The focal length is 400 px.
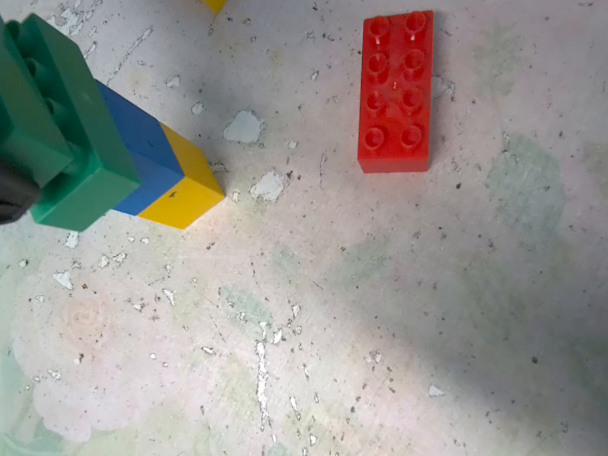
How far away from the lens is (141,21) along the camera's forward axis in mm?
260

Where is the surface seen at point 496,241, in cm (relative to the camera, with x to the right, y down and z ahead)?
(8.8, 0.7, 18.3)

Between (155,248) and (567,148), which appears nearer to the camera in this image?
(567,148)

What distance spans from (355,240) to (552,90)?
10.8cm

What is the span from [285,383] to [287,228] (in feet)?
0.25

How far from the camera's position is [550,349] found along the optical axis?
0.17 meters

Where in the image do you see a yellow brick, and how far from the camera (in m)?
(186, 180), 0.190 m

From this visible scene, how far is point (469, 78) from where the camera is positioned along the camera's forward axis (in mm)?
198

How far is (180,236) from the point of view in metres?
0.23

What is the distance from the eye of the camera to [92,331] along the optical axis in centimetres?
23.7

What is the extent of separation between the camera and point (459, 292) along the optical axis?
184 millimetres

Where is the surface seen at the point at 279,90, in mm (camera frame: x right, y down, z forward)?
(-13, -68, 226)

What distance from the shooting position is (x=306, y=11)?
0.750 feet

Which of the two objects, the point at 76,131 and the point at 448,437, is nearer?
the point at 76,131

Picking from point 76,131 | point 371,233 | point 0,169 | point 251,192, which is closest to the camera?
point 0,169

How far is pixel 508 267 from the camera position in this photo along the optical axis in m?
0.18

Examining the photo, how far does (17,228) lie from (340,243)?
215 mm

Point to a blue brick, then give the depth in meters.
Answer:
(140,143), 0.165 meters

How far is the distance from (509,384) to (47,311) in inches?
10.41
